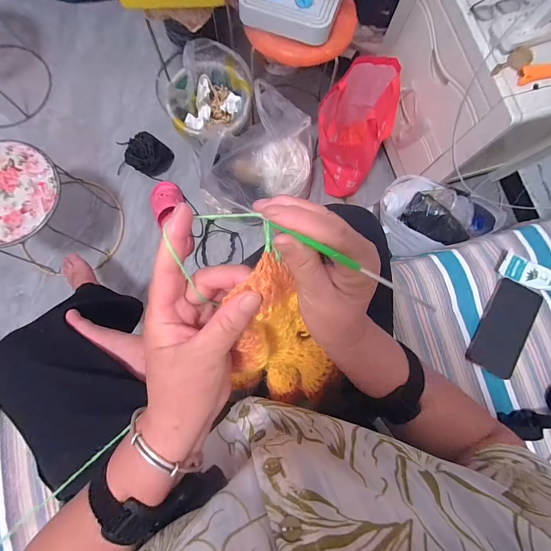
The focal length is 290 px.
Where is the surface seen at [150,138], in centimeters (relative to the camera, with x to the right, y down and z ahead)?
(-44.0, -48.3, 103.9)

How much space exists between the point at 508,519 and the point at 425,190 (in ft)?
2.886

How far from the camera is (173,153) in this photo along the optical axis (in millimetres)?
1138

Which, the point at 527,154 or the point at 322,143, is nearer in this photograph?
the point at 322,143

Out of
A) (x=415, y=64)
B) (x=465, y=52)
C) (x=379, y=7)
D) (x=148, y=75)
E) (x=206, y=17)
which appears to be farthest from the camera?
(x=148, y=75)

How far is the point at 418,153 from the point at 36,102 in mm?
1489

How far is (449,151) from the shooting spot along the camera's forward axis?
33.65 inches

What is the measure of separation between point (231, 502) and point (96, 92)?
152.7 cm

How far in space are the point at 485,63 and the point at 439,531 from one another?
3.004 ft

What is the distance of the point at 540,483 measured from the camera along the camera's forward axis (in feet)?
0.705

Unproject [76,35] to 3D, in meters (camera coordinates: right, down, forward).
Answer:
(-0.876, -1.054, 1.297)

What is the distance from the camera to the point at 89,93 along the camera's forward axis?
3.963 feet

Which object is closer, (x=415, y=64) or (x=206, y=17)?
(x=206, y=17)

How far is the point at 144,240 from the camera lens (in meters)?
1.057

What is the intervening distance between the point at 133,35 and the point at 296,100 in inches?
30.13

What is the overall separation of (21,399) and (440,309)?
0.676m

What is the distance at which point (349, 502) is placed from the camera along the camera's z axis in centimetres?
18.1

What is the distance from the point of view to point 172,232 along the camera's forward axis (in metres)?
0.186

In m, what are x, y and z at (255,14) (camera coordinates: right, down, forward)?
(-0.048, -0.624, 0.705)

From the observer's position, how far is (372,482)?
0.638 ft

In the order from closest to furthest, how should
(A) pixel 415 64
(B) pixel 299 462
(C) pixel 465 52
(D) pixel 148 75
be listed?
1. (B) pixel 299 462
2. (C) pixel 465 52
3. (A) pixel 415 64
4. (D) pixel 148 75

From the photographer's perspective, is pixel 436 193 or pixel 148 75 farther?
pixel 148 75

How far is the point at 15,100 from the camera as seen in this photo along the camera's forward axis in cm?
118.4
